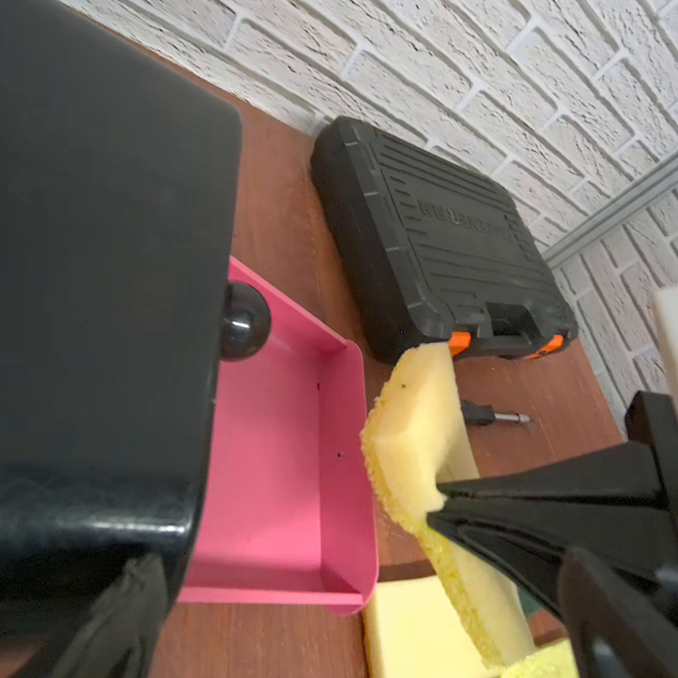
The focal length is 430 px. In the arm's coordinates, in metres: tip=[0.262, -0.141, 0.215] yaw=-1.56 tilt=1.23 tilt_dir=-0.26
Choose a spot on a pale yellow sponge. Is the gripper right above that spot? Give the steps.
Pale yellow sponge: pixel (416, 444)
Spot straight below the gripper: (295, 585)
Offset right in the picture ≈ 0.050 m
Offset up in the picture ≈ 0.049 m
Picture right, in the arm's axes = (cos(yaw), sin(yaw)) = (cos(-1.56), sin(-1.56)) = (0.011, -1.000)
Picture up, in the arm's axes = (-sin(yaw), cos(yaw)) = (1.000, 0.011)
Move = offset right · picture right + offset up · picture up = 0.050 · (0.011, -1.000) + 0.049 · (1.000, 0.011) = (0.050, -0.049) m
New position = tip + move = (0.262, -0.141) + (0.050, -0.049) = (0.312, -0.190) m
Distance to move = √(0.050² + (-0.049)²) = 0.070 m
Lined up (within 0.02 m)? 0.070 ≥ 0.02, so no
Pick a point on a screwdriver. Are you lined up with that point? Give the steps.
Screwdriver: pixel (480, 414)
Spot straight below the gripper: (295, 585)
Offset right in the picture ≈ 0.290 m
Offset up in the picture ≈ 0.194 m
Picture right, in the arm's axes = (cos(yaw), sin(yaw)) = (cos(-1.56), sin(-1.56)) = (0.011, -1.000)
Picture up, in the arm's axes = (-sin(yaw), cos(yaw)) = (1.000, 0.011)
Move = offset right · picture right + offset up · picture up = 0.290 · (0.011, -1.000) + 0.194 · (1.000, 0.011) = (0.197, -0.288) m
New position = tip + move = (0.262, -0.141) + (0.197, -0.288) = (0.459, -0.429) m
Distance to move = √(0.197² + (-0.288)²) = 0.349 m
Lined up (within 0.02 m)? 0.349 ≥ 0.02, so no
